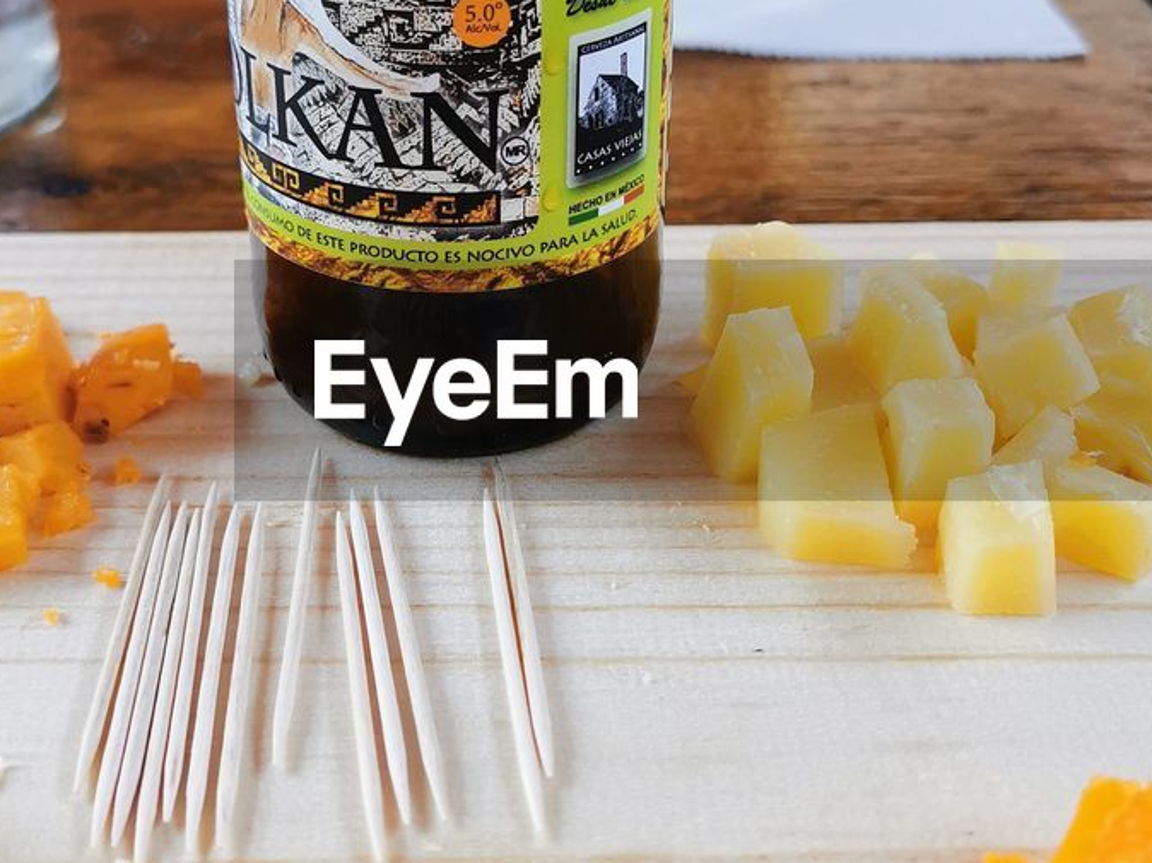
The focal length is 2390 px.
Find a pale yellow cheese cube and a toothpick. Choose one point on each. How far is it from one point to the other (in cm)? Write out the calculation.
Pale yellow cheese cube: at (751, 388), depth ≈ 36.4 cm
Toothpick: at (358, 692), depth ≈ 33.0 cm
Gap in the image plane ≈ 7.2 cm
Depth gap = 36.4 - 33.0 = 3.4 cm
Total distance = sqrt(gap in the image plane^2 + depth gap^2) = sqrt(7.2^2 + 3.4^2) = 8.0 cm
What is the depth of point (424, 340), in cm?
36.8
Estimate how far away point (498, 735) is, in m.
0.32
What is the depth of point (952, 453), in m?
0.35
